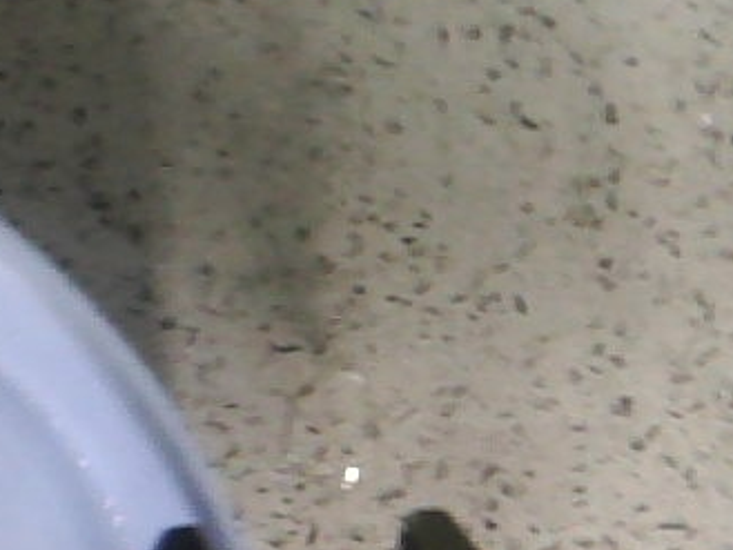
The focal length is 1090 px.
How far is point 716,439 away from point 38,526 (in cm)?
10.3

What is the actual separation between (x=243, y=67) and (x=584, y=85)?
0.175 ft

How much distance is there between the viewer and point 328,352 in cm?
16.9

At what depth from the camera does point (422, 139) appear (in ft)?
0.563

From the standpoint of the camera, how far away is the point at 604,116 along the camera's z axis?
0.570ft

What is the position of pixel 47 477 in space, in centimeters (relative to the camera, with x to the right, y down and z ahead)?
(-4.5, 2.9, 15.1)

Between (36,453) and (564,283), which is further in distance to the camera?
(564,283)

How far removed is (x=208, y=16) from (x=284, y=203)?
0.103 feet

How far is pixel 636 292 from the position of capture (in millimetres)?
173

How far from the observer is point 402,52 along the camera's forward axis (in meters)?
0.172

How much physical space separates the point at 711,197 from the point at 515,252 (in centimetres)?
3.2

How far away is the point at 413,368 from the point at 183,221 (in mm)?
42

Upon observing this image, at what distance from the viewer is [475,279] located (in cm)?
17.1

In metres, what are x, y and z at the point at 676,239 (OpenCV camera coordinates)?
(0.048, -0.006, 0.174)

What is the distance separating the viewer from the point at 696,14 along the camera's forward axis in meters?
0.176

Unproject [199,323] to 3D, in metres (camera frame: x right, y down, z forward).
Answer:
(-0.026, 0.008, 0.167)

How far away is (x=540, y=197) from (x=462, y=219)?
0.013m

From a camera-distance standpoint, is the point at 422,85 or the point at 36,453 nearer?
the point at 36,453

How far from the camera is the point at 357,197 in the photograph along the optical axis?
17.0cm

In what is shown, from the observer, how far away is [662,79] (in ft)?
0.573
